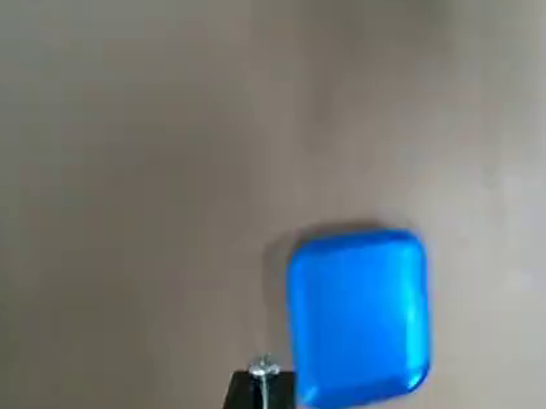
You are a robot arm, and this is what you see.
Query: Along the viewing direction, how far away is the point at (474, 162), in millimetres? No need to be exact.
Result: 312 mm
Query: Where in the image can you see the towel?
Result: can't see any towel
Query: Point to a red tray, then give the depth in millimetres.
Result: red tray not visible
